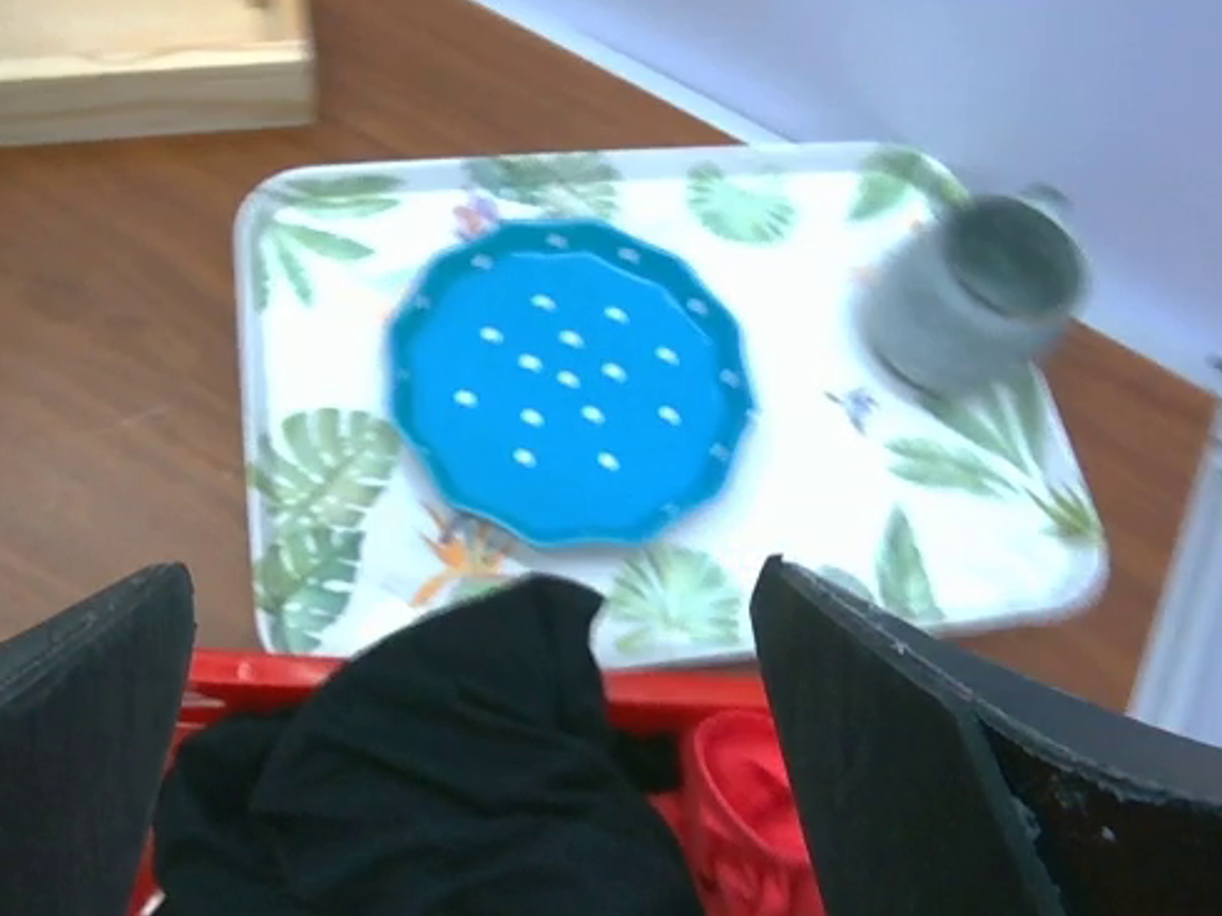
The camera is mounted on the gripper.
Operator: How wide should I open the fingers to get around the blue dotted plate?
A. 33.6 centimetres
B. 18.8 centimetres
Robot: B
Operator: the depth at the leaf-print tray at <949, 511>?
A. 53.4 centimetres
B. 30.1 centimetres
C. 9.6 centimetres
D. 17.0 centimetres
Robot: A
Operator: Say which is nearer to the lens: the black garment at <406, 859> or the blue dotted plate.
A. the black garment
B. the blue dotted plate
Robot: A
